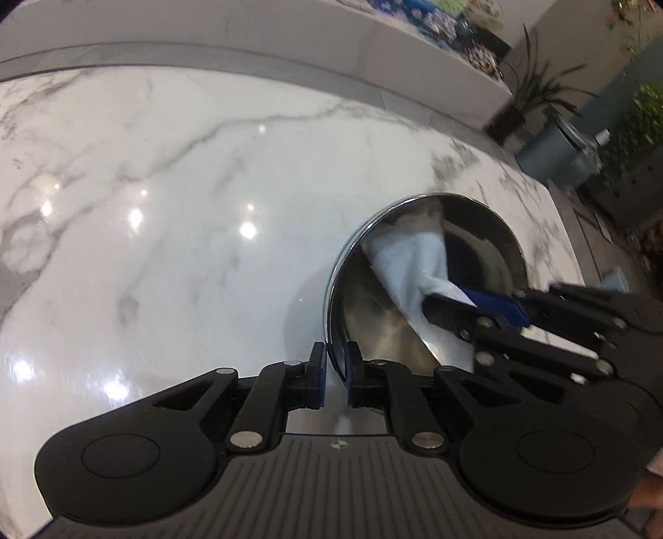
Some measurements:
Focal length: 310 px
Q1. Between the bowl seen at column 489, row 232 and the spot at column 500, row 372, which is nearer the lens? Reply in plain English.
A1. Out of the spot at column 500, row 372 and the bowl seen at column 489, row 232, closest to the camera is the spot at column 500, row 372.

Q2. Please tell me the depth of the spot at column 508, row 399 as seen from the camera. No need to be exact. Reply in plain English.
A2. Along the camera's viewing axis, the spot at column 508, row 399 is 7 centimeters out.

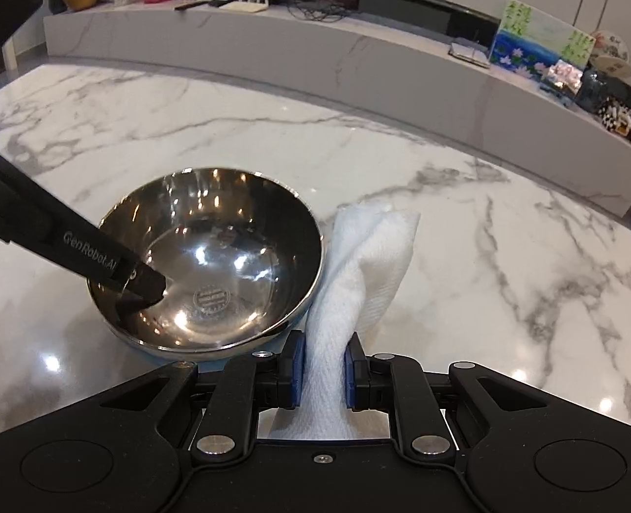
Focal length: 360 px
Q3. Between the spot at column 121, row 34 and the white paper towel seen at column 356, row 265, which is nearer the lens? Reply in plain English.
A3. Out of the white paper towel seen at column 356, row 265 and the spot at column 121, row 34, closest to the camera is the white paper towel seen at column 356, row 265.

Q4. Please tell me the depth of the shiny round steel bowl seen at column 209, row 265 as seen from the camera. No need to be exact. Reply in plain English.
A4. Along the camera's viewing axis, the shiny round steel bowl seen at column 209, row 265 is 20 centimeters out.

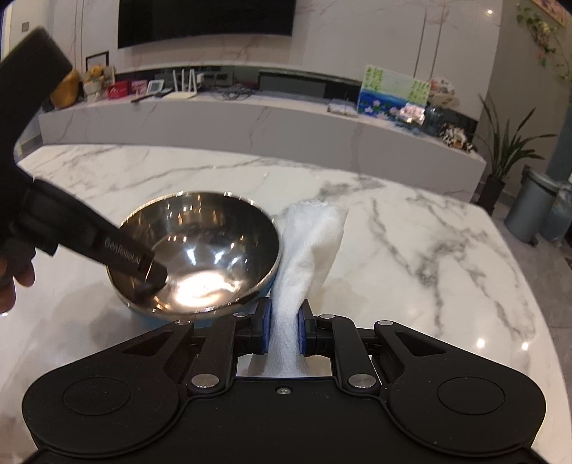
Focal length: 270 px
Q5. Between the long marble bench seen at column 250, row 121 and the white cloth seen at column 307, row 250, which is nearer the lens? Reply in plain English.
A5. Out of the white cloth seen at column 307, row 250 and the long marble bench seen at column 250, row 121, closest to the camera is the white cloth.

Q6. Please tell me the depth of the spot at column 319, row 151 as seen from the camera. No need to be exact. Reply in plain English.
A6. Along the camera's viewing axis, the spot at column 319, row 151 is 135 centimeters out.

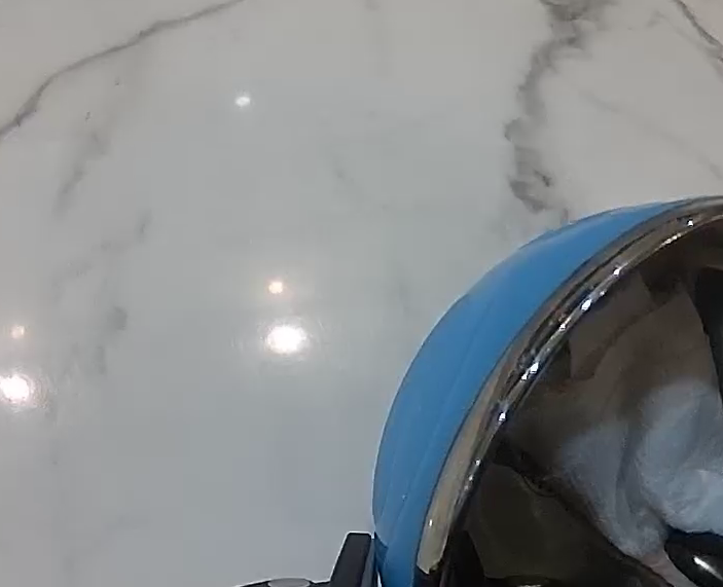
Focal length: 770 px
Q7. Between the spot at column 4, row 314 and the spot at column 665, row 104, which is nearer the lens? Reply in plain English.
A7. Out of the spot at column 665, row 104 and the spot at column 4, row 314, closest to the camera is the spot at column 4, row 314.

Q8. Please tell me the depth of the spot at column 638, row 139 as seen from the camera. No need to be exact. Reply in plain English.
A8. Along the camera's viewing axis, the spot at column 638, row 139 is 31 centimeters out.

